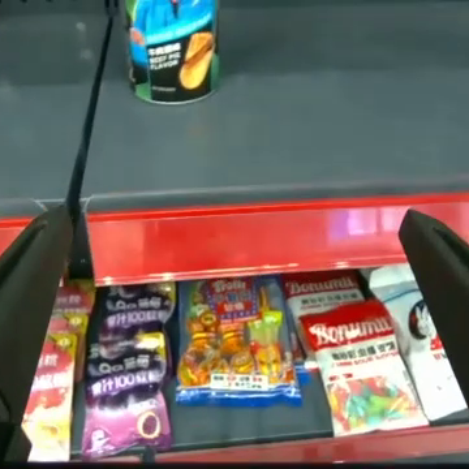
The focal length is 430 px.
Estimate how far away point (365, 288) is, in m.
0.649
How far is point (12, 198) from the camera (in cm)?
22.6
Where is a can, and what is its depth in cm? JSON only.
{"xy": [171, 25], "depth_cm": 25.6}
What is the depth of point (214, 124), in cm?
27.3
